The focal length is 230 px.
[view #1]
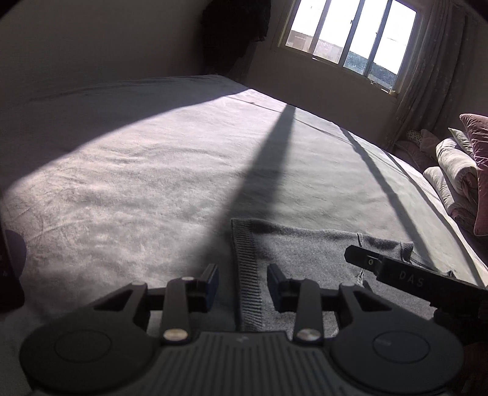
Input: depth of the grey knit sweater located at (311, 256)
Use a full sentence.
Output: In camera coordinates, the grey knit sweater located at (311, 256) has a depth of 23.7 centimeters.
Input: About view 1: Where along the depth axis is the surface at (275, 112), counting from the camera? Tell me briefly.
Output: The camera depth at the surface at (275, 112) is 84.1 centimeters.
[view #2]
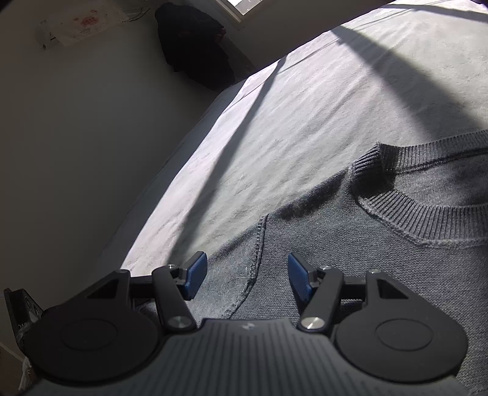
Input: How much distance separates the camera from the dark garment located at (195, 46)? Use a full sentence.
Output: The distance from the camera to the dark garment located at (195, 46) comes out to 165.5 centimeters.
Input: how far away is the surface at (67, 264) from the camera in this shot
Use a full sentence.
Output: Measured from the camera, the surface at (67, 264) is 98.3 centimeters away.
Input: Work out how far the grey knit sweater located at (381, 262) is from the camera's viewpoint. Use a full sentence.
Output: The grey knit sweater located at (381, 262) lies at roughly 10.6 centimeters from the camera.
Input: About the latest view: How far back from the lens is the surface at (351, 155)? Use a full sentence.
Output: Measured from the camera, the surface at (351, 155) is 18.6 centimeters away.
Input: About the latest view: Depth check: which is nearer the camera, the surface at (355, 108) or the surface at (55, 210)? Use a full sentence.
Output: Measured from the camera, the closer of the surface at (355, 108) and the surface at (55, 210) is the surface at (355, 108).
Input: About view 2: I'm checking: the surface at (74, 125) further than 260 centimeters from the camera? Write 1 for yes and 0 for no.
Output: 0
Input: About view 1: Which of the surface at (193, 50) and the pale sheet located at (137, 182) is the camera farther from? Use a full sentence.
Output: Given the surface at (193, 50) and the pale sheet located at (137, 182), the farther one from the lens is the surface at (193, 50).
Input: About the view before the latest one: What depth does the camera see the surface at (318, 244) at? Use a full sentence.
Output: The surface at (318, 244) has a depth from the camera of 25.6 centimeters.
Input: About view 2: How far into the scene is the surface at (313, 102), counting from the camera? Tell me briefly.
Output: The depth of the surface at (313, 102) is 32.9 centimeters.
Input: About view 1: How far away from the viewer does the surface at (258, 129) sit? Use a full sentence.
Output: The camera is separated from the surface at (258, 129) by 56.3 centimeters.
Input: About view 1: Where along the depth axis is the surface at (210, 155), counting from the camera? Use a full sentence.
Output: Seen from the camera, the surface at (210, 155) lies at a depth of 35.2 centimeters.
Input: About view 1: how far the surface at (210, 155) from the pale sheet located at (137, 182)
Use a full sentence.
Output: The surface at (210, 155) and the pale sheet located at (137, 182) sit about 13.9 centimeters from each other.
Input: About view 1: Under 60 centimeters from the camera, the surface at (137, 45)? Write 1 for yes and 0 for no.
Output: 0
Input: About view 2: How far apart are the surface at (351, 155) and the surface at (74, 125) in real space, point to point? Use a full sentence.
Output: The distance separating the surface at (351, 155) and the surface at (74, 125) is roughly 163.9 centimeters.
